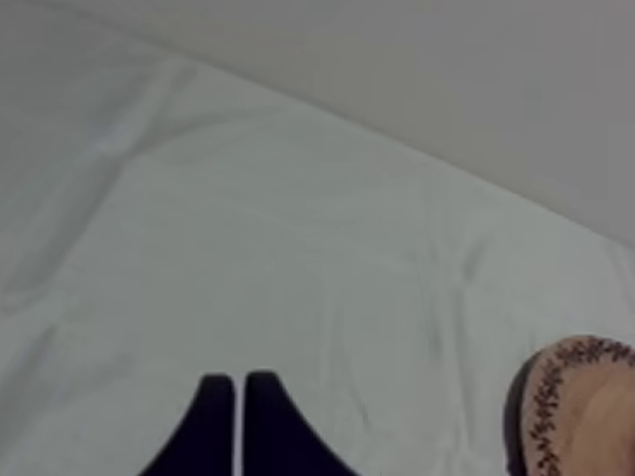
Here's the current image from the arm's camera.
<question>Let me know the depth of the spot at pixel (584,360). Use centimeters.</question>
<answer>Approx. 50.2 cm</answer>
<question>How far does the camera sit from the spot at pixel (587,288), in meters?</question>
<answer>Approx. 0.628 m</answer>
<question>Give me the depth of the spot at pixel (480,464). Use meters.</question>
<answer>Approx. 0.386 m</answer>
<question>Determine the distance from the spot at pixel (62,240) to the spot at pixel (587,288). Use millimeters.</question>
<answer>Approx. 495 mm</answer>
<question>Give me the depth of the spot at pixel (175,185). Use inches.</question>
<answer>Approx. 19.0 in</answer>
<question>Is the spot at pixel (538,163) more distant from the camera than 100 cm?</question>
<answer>No</answer>
